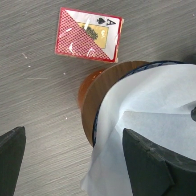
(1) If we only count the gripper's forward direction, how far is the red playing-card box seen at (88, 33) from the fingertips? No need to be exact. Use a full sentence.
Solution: Only counting the approach direction, the red playing-card box seen at (88, 33) is forward of the fingertip plane by 18 centimetres.
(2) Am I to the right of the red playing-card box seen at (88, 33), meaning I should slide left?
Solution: no
